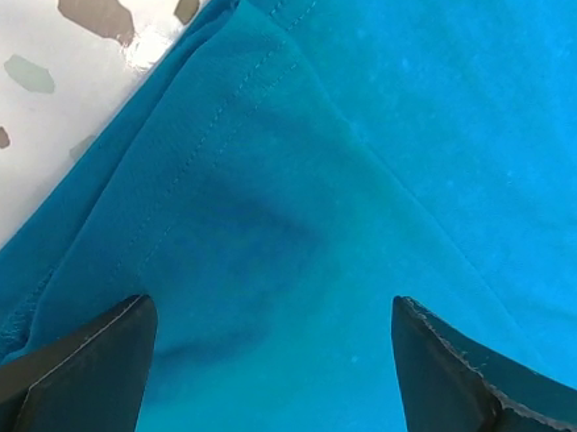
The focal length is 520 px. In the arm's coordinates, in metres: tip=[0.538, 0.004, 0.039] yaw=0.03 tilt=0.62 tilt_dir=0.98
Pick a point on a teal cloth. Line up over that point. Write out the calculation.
Teal cloth: at (441, 104)
Going straight down, the gripper lands at: (249, 276)
Gap right in the picture ~ 0.070 m
Gap up in the picture ~ 0.052 m
Picture right, in the arm's axes = (cos(yaw), sin(yaw)) = (cos(0.03), sin(0.03)) = (1.000, 0.030)
Picture up, in the arm's axes = (-sin(yaw), cos(yaw)) = (-0.030, 1.000)
Move = gap right * picture right + gap up * picture up = 0.070 * (1.000, 0.030) + 0.052 * (-0.030, 1.000) = (0.068, 0.054) m
Target = tip + move = (0.538, 0.004) + (0.068, 0.054) = (0.606, 0.058) m
Distance to move = sqrt(0.068**2 + 0.054**2) = 0.087 m
Lined up before the move (within 0.02 m)? 0.087 >= 0.02, so no
